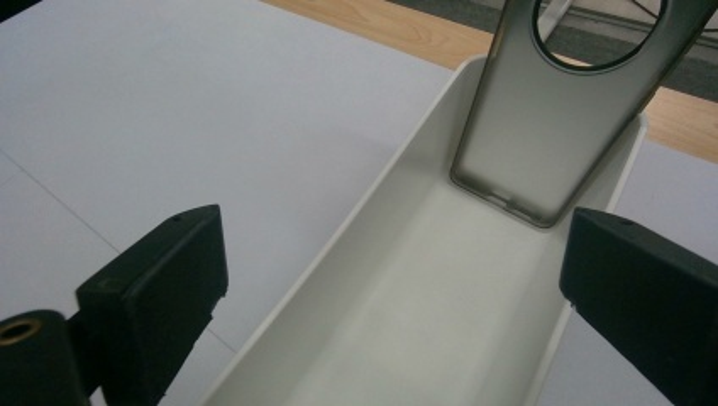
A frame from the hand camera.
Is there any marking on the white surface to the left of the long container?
Yes, a thin dark line runs diagonally across it.
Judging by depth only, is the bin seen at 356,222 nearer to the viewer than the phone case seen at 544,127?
Yes
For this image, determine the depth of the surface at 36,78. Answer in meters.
0.386 meters
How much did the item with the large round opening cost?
I can't tell its price from the photo.
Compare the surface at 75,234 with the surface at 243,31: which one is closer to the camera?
The surface at 75,234
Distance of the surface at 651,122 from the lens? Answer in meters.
0.323 meters
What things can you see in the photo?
A white bin, a grey phone case, black gripper fingers and a white surface.
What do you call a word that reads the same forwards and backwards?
It is called a palindrome.
